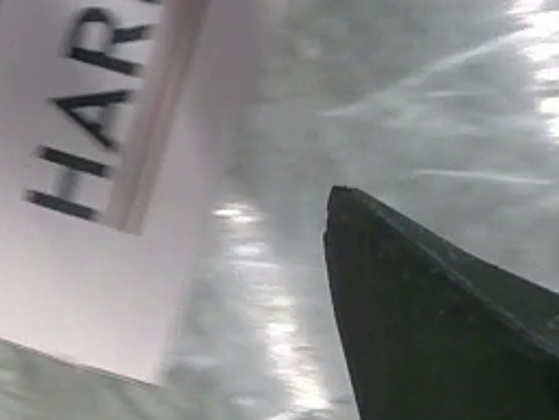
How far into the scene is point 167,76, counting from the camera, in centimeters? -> 17.3 cm
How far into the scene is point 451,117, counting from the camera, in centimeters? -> 21.4 cm
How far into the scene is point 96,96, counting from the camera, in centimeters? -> 17.3 cm
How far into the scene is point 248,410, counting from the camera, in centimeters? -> 24.1 cm
